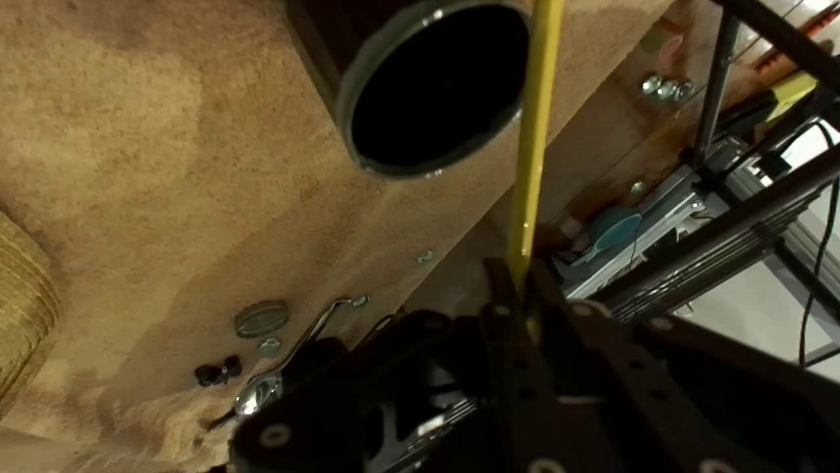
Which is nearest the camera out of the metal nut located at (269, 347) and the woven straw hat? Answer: The woven straw hat
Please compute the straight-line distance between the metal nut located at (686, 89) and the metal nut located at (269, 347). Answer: 448 mm
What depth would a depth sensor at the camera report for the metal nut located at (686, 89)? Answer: 431 mm
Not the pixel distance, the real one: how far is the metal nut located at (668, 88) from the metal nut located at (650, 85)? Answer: 29 mm
